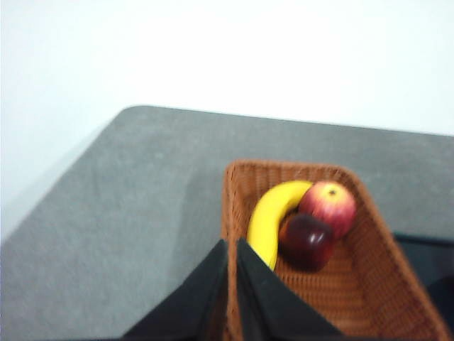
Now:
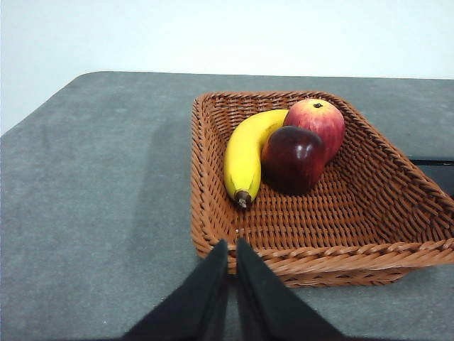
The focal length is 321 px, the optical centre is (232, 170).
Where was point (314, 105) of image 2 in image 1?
[329, 192]
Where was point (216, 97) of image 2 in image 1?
[245, 165]
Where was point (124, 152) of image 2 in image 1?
[161, 205]
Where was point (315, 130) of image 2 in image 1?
[327, 218]
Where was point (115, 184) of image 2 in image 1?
[154, 241]
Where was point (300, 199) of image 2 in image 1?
[309, 276]
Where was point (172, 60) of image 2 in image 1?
[206, 100]
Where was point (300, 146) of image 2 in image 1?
[313, 236]
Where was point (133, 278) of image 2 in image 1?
out of view
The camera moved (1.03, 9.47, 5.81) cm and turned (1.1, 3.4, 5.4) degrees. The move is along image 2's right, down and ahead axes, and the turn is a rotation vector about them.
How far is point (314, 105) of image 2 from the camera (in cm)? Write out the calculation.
Match in image 1: (329, 192)
Lens distortion: small
With the camera's turn undone = (329, 192) rotated by (-1.1, -3.4, -5.4) degrees = (311, 190)
Disparity in y = 190 - 105 = 85 px
Pixels from centre = 190 - 170 = 20 px
Depth = (focal length × move down - pixels from centre × move ahead) / disparity = (321 × 9.47 - 20 × 5.81) / 85 = (3039.87 - 116.2) / 85 = 2923.67 / 85 = 34.4 cm
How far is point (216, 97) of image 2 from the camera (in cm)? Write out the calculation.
Match in image 1: (245, 165)
Lens distortion: small
With the camera's turn undone = (245, 165) rotated by (-1.1, -3.4, -5.4) degrees = (226, 171)
Disparity in y = 171 - 97 = 74 px
Pixels from centre = 171 - 170 = 1 px
Depth = (focal length × move down - pixels from centre × move ahead) / disparity = (321 × 9.47 - 1 × 5.81) / 74 = (3039.87 - 5.81) / 74 = 3034.06 / 74 = 41.0 cm
